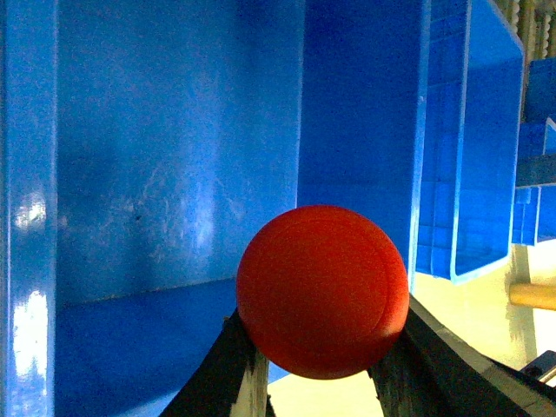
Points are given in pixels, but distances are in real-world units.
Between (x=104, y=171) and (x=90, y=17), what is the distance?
0.129 metres

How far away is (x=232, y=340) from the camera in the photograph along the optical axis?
0.075 meters

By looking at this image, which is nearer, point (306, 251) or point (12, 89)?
point (306, 251)

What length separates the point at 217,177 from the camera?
378 millimetres

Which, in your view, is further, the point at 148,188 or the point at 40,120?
the point at 148,188

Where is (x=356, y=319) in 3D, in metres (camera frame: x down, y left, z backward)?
(0.021, -0.016, -0.070)

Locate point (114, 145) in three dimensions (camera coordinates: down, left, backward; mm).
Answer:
(-60, 144, -304)

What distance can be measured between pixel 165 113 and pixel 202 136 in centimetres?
4.5

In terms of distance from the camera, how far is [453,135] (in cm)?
44.9

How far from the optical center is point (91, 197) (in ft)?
0.958

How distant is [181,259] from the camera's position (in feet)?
1.157

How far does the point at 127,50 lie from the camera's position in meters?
0.309

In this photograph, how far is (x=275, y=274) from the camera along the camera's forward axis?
73mm

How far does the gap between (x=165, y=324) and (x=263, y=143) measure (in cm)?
23.0

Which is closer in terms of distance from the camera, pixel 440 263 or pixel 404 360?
pixel 404 360

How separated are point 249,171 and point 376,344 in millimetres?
345

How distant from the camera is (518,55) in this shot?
654mm
